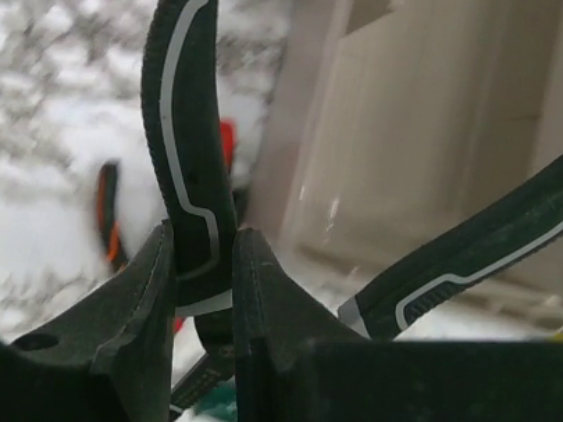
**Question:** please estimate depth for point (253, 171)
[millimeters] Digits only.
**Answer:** 393

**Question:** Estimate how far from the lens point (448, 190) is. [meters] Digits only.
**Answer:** 0.463

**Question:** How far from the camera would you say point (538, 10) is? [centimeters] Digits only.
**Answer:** 44.6

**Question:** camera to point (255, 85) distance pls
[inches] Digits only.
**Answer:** 15.3

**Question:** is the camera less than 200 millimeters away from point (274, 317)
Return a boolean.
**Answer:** True

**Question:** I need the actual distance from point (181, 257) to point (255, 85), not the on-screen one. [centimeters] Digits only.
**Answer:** 26.9

